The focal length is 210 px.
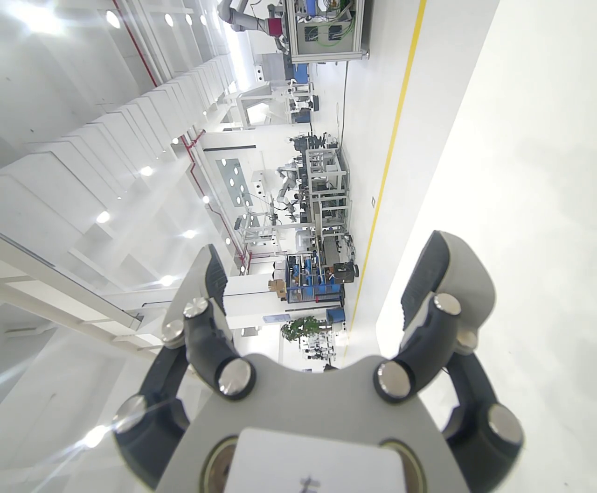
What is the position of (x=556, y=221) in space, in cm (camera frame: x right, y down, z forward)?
(22.2, -0.8, 19.3)

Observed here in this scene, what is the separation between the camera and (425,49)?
1428 mm

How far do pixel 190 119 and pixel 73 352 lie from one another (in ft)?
17.32

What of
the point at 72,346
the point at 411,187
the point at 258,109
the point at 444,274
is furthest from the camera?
the point at 258,109

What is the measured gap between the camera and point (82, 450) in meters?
3.66

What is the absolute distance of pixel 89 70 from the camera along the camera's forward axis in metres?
3.81

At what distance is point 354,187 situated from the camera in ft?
12.42

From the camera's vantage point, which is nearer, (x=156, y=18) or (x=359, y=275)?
(x=359, y=275)

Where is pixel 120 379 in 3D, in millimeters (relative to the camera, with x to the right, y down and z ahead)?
(-4295, 3251, 4535)

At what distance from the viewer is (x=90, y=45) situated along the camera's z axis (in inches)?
148.88

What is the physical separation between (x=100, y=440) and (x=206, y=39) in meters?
9.77

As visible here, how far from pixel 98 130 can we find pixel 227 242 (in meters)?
4.83

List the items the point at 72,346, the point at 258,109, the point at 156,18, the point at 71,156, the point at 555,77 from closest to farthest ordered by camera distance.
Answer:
the point at 555,77 → the point at 71,156 → the point at 72,346 → the point at 156,18 → the point at 258,109

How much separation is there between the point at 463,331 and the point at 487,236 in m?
0.25

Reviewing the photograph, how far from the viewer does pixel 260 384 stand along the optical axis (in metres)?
0.06

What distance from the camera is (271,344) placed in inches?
283.15

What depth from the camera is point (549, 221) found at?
0.648 feet

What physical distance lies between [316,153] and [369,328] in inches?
139.07

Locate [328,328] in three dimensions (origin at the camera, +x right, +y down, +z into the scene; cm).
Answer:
(35.2, 288.5, 610.0)

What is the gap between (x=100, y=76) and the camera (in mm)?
3983

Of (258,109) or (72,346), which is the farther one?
(258,109)

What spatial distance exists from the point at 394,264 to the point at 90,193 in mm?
4639

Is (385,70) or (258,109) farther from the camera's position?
(258,109)
